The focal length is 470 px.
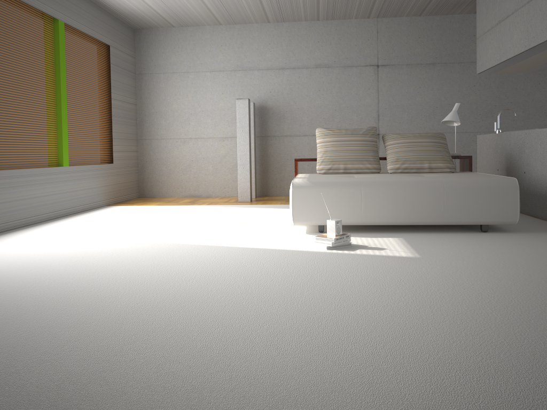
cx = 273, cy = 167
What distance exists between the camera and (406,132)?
8370mm

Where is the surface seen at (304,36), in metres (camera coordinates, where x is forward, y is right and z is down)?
(8.49, 0.55, -2.36)

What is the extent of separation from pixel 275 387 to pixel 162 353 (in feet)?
1.78

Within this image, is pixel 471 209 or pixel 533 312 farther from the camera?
pixel 471 209

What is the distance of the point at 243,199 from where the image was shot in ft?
25.3

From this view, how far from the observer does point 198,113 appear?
872 centimetres

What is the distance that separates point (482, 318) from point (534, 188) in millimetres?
3818

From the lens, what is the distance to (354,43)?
331 inches

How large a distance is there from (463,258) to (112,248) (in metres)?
2.84

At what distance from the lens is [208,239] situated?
4391mm

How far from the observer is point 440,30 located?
826 cm

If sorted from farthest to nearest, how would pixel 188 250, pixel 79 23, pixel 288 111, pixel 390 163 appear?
pixel 288 111 > pixel 79 23 > pixel 390 163 > pixel 188 250

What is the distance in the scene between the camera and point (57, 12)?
6.19 meters

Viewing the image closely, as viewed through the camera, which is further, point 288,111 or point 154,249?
point 288,111

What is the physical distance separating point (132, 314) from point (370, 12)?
694 cm

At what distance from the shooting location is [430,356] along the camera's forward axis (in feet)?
6.00

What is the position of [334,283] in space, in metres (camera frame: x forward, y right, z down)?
(2.88, 0.37, 0.71)

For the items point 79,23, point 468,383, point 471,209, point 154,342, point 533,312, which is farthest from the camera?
point 79,23

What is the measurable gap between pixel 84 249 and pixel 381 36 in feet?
20.8

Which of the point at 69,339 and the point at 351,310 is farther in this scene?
the point at 351,310

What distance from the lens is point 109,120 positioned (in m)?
8.19

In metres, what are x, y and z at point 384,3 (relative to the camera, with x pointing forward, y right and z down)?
(7.52, 1.77, -2.61)

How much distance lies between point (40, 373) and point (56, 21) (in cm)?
557
